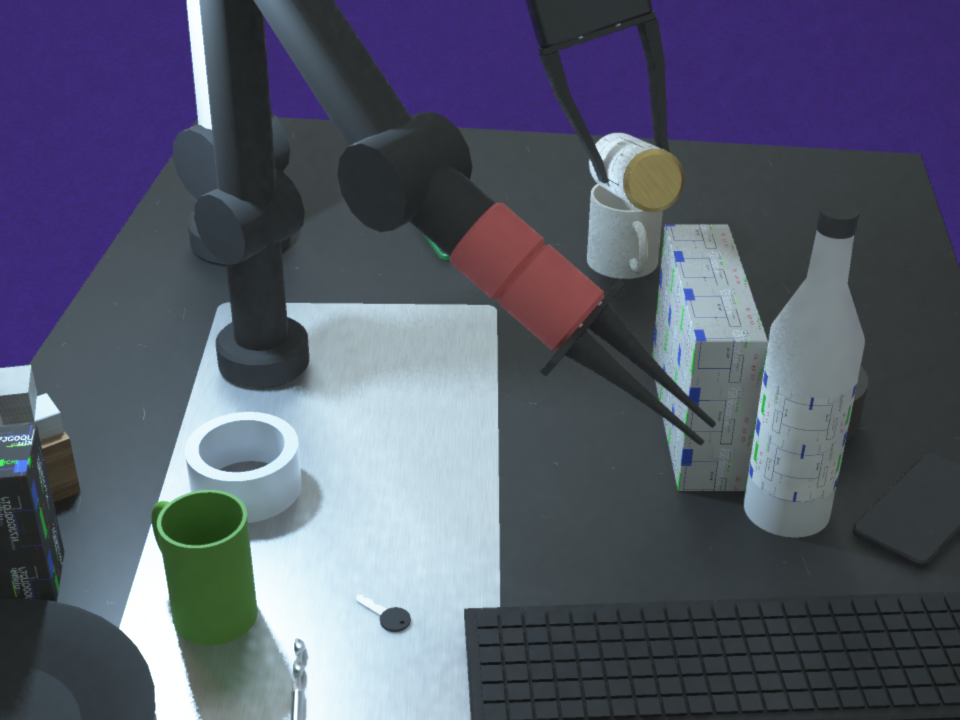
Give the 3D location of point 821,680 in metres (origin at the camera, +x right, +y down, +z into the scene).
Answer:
(0.258, 0.242, 1.034)

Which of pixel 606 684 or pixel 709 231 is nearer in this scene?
pixel 606 684

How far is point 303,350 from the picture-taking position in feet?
4.515

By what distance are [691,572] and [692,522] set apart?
6.4 centimetres

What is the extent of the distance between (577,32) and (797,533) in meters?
0.470

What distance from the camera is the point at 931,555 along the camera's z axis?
116.4 cm

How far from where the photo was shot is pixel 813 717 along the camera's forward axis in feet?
3.309

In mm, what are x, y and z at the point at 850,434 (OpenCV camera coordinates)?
(353, 71, 1307)

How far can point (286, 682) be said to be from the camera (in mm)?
1051

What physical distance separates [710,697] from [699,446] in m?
0.260

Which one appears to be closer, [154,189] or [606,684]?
[606,684]

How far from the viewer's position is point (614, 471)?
1.267m

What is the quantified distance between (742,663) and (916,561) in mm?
211

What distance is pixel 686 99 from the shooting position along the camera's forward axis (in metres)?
3.792

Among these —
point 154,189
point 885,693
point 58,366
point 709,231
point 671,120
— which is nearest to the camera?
point 885,693

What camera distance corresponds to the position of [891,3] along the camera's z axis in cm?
443.9

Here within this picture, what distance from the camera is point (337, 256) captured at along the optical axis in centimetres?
158.9
